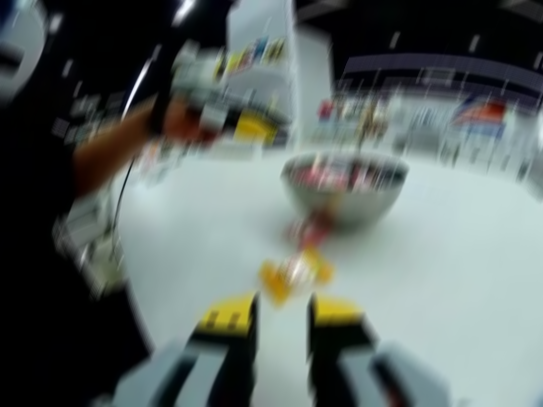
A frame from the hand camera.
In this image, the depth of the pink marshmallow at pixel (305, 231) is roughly 11.4 inches.
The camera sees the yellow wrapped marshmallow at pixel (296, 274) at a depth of 8.2 inches.
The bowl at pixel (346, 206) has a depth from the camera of 9.8 inches.
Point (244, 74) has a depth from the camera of 44.6 inches.
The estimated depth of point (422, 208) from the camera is 13.8 inches.
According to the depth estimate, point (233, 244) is 12.1 inches from the camera.
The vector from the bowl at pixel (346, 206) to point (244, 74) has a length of 48.2 inches.
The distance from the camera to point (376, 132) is 91.2 inches.
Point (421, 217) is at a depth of 12.5 inches.
